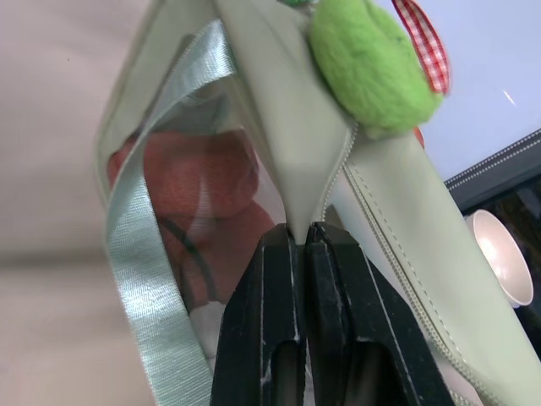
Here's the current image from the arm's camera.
- Tell me the distance from the camera to pixel (393, 67). (in inches)
- 4.3 inches
- camera to pixel (444, 245) distance pls
(in inches)
- 4.8 inches
- depth of pixel (369, 41)
(in inches)
- 4.2 inches
- Is distance camera to pixel (13, 260) smaller than 9.4 inches?
- yes
- Find the distance between pixel (93, 352) and the camera. (in inches)
- 6.4 inches
- Using depth, how far is pixel (407, 157) from pixel (439, 304) in inches?
- 2.1 inches
- Please determine how far apart pixel (13, 260) and pixel (369, 41) are. (in inches)
- 7.4 inches
